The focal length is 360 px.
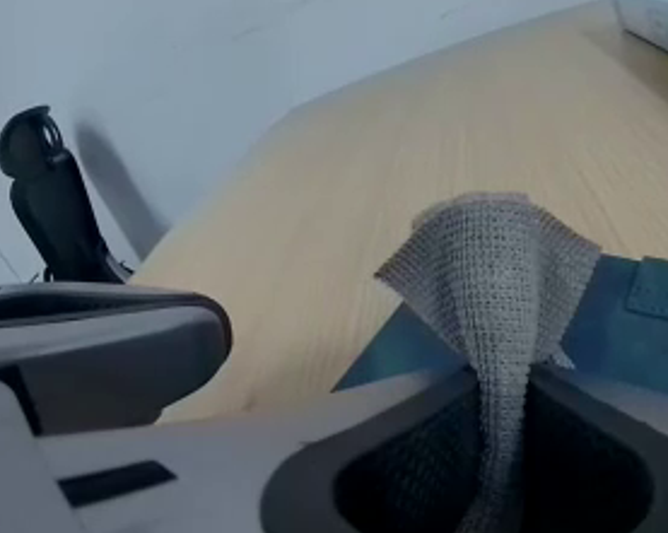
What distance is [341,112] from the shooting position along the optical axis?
0.631 meters

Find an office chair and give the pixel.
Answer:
(47,189)

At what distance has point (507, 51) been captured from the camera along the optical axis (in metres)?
0.471

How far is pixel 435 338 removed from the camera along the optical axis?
0.147m

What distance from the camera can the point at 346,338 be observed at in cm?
20.6

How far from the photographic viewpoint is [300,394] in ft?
0.648

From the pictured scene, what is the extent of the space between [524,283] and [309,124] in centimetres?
63.6

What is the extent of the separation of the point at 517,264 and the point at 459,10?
840mm

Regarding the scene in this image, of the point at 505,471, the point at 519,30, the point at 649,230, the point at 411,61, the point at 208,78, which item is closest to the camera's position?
the point at 505,471

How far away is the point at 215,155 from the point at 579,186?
3.904ft

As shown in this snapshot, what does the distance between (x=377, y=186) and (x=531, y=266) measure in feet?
0.793

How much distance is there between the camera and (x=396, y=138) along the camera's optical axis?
0.389 meters

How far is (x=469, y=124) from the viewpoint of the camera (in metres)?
0.324

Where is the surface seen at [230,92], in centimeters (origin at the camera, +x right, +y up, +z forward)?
(-32.1, 46.8, 103.9)

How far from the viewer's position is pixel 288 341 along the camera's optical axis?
0.234 m

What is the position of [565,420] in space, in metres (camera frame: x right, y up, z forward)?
(0.048, -0.038, 0.071)

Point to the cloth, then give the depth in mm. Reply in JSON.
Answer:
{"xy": [490, 285], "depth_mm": 95}

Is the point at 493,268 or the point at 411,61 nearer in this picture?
the point at 493,268

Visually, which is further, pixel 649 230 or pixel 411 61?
pixel 411 61
